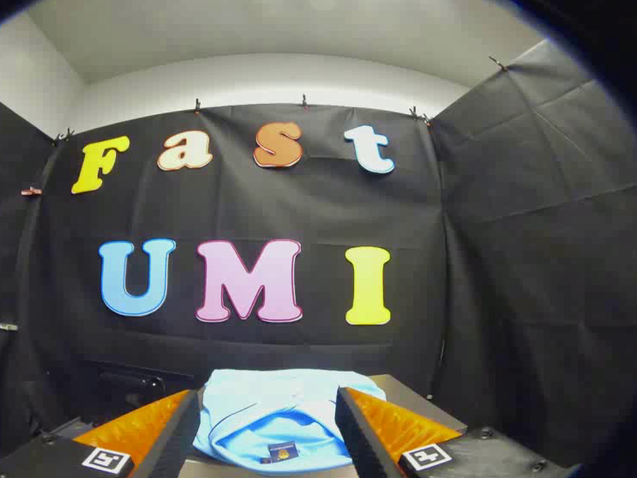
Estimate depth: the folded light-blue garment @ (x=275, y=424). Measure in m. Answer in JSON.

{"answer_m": 0.271}

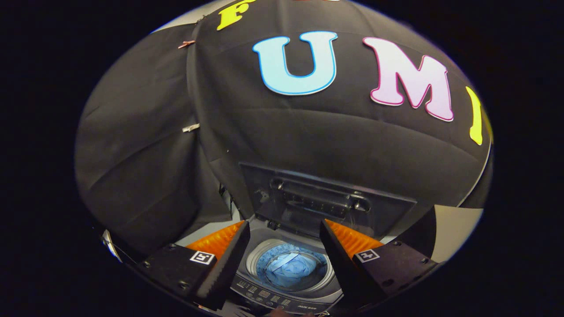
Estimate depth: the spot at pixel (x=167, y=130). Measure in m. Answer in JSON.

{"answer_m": 0.558}

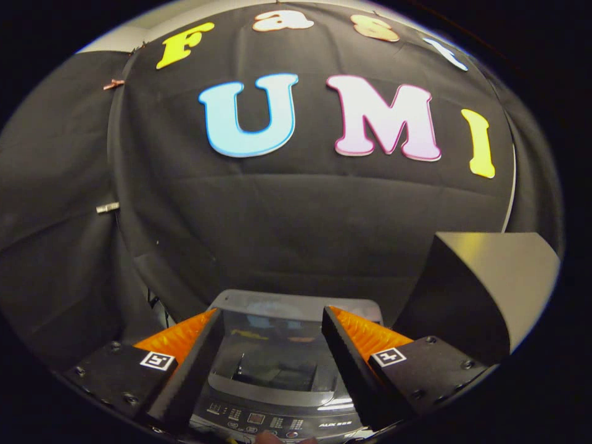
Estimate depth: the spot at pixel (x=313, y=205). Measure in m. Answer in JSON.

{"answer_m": 0.616}

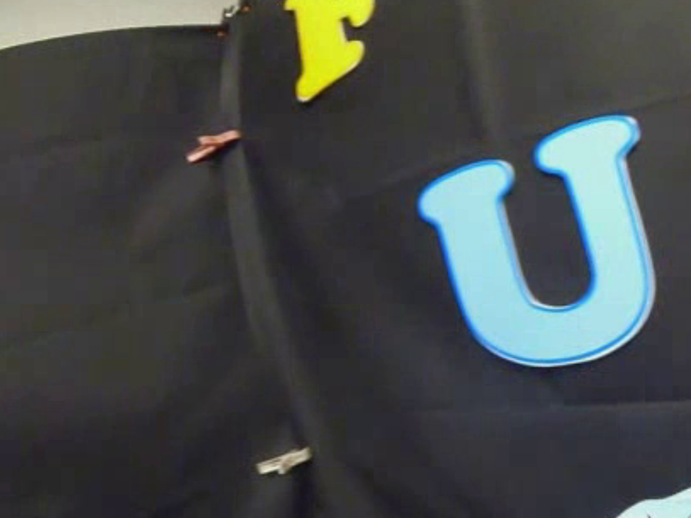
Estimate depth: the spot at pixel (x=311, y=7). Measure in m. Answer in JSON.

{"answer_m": 1.033}

